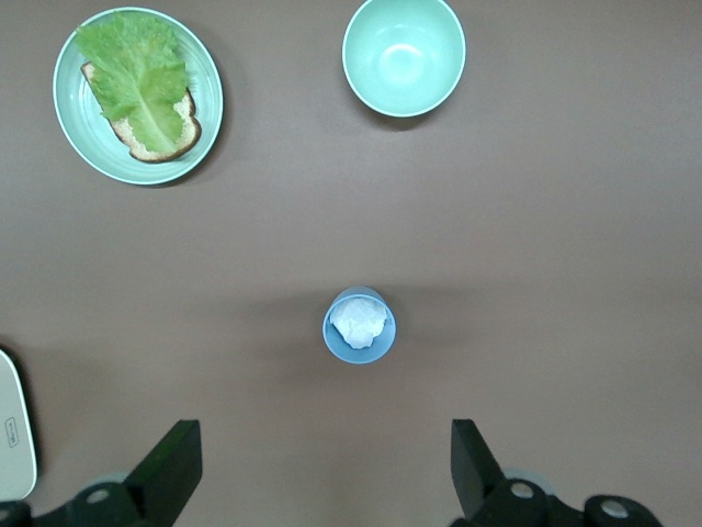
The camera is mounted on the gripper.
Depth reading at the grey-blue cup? 51.3 centimetres
